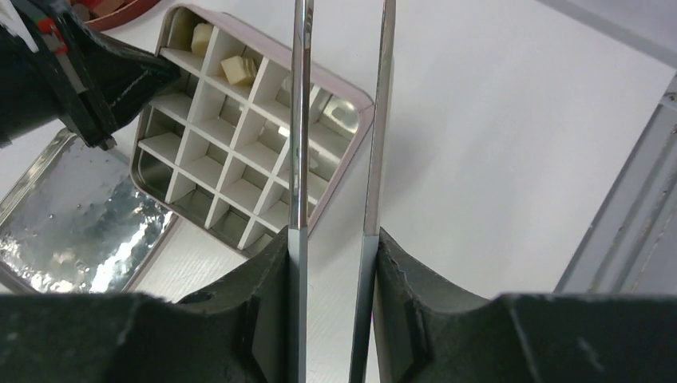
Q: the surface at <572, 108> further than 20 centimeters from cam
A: Yes.
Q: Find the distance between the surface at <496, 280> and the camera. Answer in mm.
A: 362 millimeters.
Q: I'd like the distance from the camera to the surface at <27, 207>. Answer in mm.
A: 403 millimeters.
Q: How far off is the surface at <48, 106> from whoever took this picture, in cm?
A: 21.6 centimeters.
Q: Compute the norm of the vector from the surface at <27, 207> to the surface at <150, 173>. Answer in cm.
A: 19.3 centimeters.
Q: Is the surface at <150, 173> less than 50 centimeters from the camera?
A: Yes.
